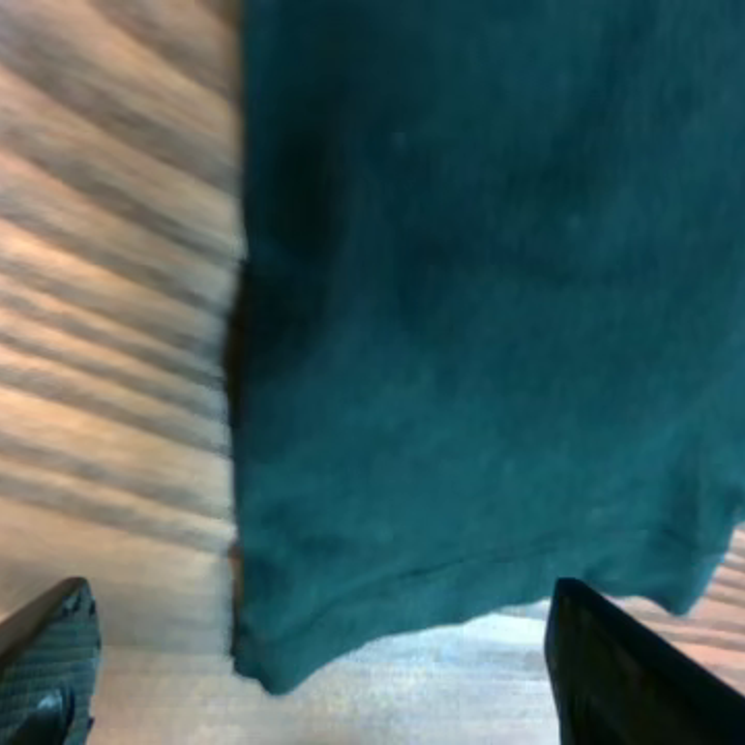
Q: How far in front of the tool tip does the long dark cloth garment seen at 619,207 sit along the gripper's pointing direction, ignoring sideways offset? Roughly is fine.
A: approximately 3 centimeters
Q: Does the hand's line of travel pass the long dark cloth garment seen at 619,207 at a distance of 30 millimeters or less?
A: no
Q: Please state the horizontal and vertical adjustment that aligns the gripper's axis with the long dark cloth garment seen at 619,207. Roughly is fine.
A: right 4 centimeters; up 5 centimeters
